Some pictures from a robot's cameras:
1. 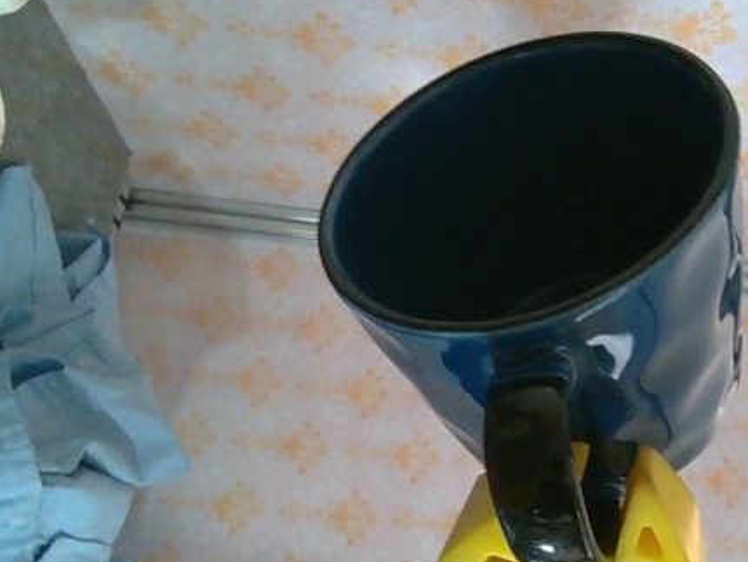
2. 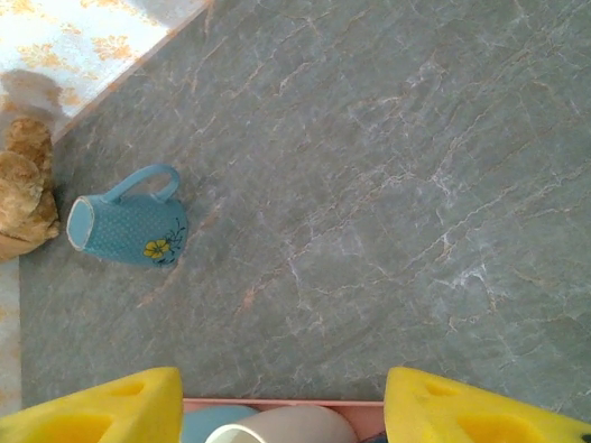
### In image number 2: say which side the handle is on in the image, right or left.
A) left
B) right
A

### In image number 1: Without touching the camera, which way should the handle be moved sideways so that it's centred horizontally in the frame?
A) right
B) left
B

